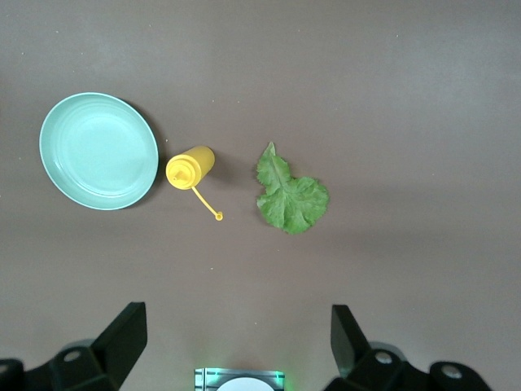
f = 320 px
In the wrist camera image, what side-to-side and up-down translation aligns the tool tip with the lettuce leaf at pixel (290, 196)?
right by 6.4 cm / up by 1.4 cm
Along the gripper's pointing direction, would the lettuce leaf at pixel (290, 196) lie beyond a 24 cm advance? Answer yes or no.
yes
